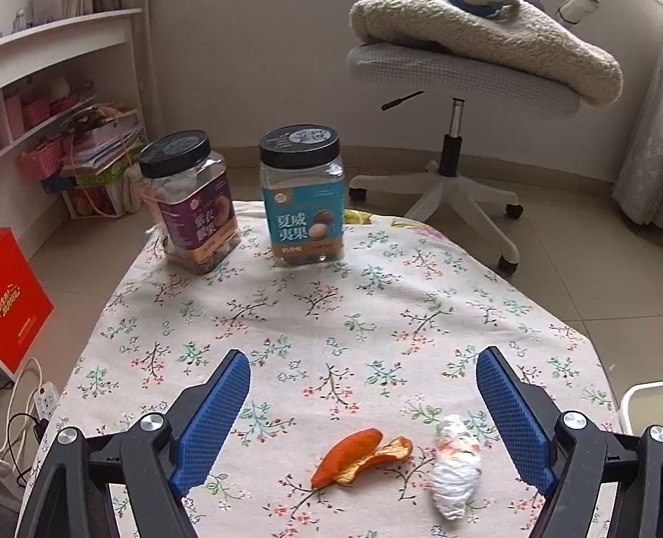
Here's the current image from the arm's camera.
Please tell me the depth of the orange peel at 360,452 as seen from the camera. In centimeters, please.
24.1 cm.
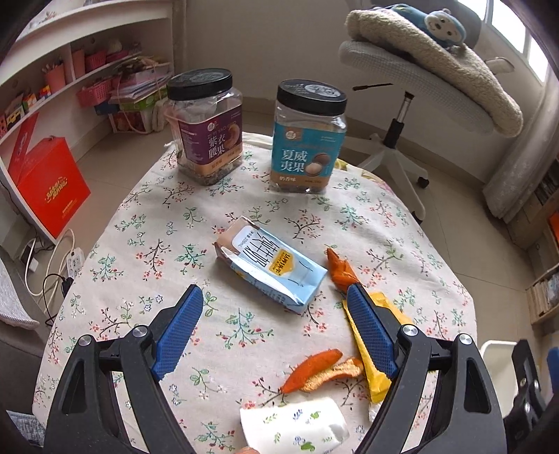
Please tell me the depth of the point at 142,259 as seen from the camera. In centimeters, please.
24.1 cm.
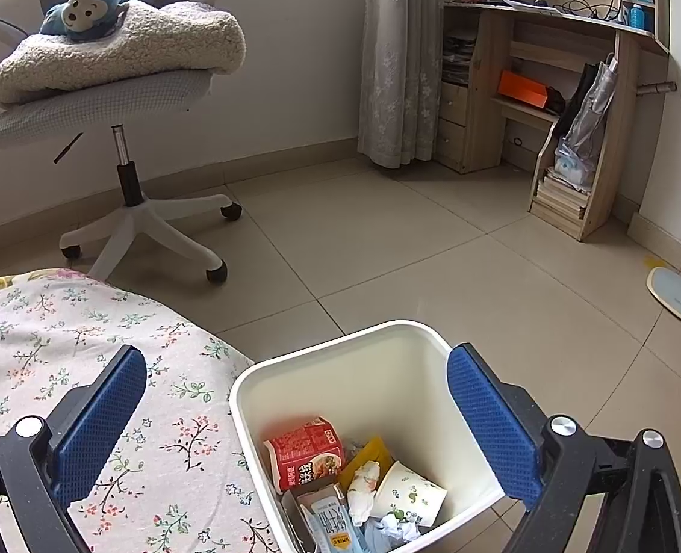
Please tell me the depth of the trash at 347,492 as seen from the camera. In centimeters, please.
38.9 cm.
